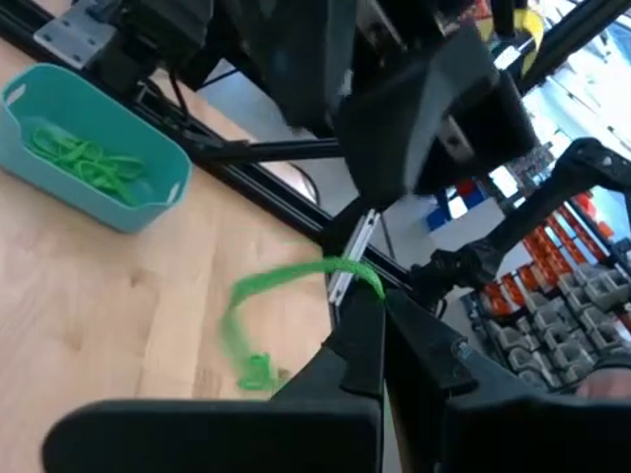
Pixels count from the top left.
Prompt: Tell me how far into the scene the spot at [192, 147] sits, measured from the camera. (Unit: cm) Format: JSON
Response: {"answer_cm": 55.0}

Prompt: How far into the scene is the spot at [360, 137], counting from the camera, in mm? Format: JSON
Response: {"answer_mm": 133}

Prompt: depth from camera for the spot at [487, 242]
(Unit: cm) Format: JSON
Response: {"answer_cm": 76.0}

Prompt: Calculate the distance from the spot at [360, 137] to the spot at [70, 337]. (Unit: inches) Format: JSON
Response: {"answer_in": 11.2}

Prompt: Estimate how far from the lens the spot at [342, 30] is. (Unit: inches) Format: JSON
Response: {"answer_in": 3.9}

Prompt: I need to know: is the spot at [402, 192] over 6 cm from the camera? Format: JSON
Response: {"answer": true}

